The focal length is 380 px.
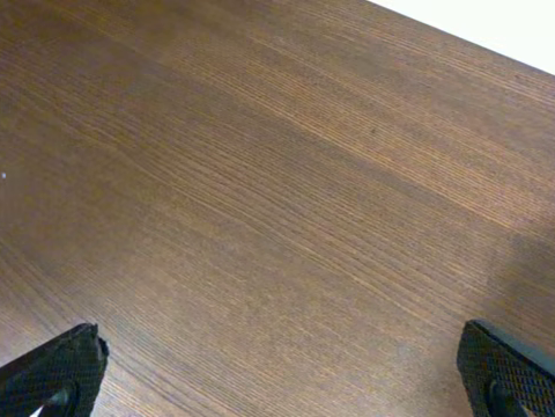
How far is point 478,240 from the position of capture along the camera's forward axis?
31.8cm

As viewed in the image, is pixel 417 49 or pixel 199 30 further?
pixel 199 30

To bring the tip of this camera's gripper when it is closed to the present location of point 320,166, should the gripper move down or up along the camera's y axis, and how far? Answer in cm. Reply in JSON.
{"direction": "up", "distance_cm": 7.3}

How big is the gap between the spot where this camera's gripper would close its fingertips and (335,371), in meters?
0.245

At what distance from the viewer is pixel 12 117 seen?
0.393m

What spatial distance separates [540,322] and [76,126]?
462 mm

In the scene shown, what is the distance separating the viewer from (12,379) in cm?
6.6

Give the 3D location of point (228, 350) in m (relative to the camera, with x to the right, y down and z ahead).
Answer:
(-0.042, 0.123, 0.325)

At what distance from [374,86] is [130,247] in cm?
27.5

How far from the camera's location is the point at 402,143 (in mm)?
341

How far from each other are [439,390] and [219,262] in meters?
0.214

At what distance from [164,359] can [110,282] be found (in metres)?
0.087

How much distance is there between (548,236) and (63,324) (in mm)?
437

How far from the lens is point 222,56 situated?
1.240ft

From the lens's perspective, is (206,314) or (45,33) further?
(45,33)

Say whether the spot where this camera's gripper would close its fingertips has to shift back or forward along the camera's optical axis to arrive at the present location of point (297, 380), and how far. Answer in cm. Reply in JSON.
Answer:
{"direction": "forward", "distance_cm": 21.9}

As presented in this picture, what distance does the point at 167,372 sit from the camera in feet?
1.074

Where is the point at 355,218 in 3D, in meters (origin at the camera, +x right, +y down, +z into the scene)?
(0.070, 0.009, 0.334)

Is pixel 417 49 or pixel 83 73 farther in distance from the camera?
pixel 83 73

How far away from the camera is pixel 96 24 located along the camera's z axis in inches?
15.82

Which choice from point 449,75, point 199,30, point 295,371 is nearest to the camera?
point 295,371

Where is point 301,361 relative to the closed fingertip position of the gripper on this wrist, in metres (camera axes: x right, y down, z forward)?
(0.019, 0.096, 0.222)

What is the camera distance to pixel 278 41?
14.72 inches

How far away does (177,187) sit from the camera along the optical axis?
1.174 ft

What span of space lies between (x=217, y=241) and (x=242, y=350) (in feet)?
0.319

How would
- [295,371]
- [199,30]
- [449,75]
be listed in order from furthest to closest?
[199,30]
[449,75]
[295,371]

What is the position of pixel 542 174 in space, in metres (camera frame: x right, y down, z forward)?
(0.233, -0.030, 0.322)
